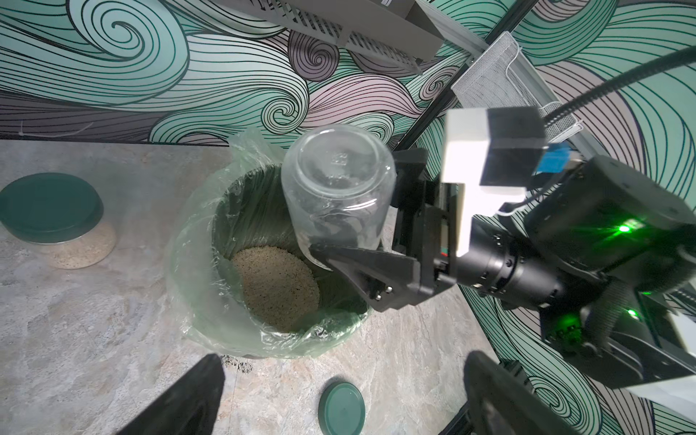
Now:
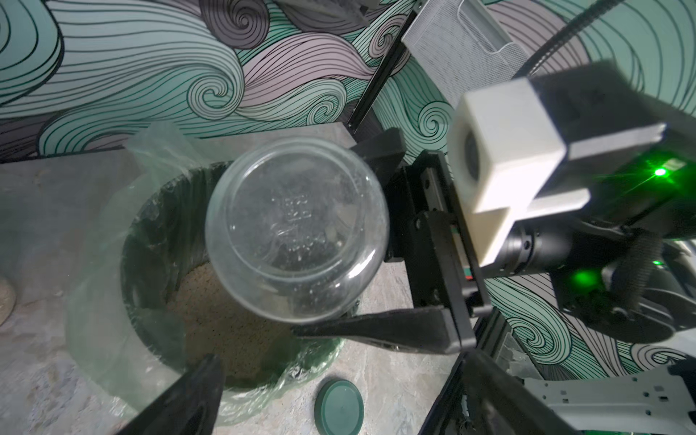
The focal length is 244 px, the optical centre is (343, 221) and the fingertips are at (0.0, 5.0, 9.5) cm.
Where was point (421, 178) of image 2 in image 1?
[435, 189]
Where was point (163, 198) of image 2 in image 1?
[245, 181]
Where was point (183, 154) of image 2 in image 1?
[263, 153]
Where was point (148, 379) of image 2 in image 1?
[218, 302]
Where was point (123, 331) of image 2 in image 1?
[205, 267]
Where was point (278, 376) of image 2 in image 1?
[305, 330]
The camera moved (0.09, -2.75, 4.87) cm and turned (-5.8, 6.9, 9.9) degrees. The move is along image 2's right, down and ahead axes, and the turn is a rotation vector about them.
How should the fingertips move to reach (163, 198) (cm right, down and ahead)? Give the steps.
Match in image 1: (245, 181)
Lens distortion: small
Without the rotation = (245, 181) rotated by (5.8, -6.9, -9.9) degrees = (198, 174)
Disparity in x = 198 - 163 = 35 px
Pixels from centre = 198 - 343 = -145 px
Depth = (focal length * move right - pixels from centre * move ahead) / disparity = (244 * 0.09 - (-145) * 4.87) / 35 = (21.96 - (-706.15)) / 35 = 728.11 / 35 = 20.8 cm
Right of the camera = (x - centre x) * depth / focal length = (163 - 343) * 20.8 / 244 = -15.3 cm
Down from the camera = (y - centre y) * depth / focal length = (198 - 221) * 20.8 / 244 = -2.0 cm
Offset = (right, down, depth) - fingertips = (-15.3, -2.0, 20.8) - (0.0, 5.0, 9.5) = (-15.3, -7.0, 11.3) cm
If I closed now, would that point be between the fingertips? no
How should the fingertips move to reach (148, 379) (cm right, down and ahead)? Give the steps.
Match in image 1: (218, 302)
Lens distortion: small
Without the rotation = (218, 302) rotated by (5.8, -6.9, -9.9) degrees = (198, 303)
Disparity in y = 303 - 379 = -76 px
Pixels from centre = 303 - 221 = 82 px
Depth = (focal length * move down - pixels from centre * move ahead) / disparity = (244 * (-2.75) - 82 * 4.87) / (-76) = (-671 - 399.34) / (-76) = -1070.34 / (-76) = 14.1 cm
Right of the camera: about -11.3 cm
Down from the camera: about 8.5 cm
Offset = (right, down, depth) - fingertips = (-11.3, 8.5, 14.1) - (0.0, 5.0, 9.5) = (-11.3, 3.5, 4.6) cm
If I closed now, would that point be between the fingertips? no
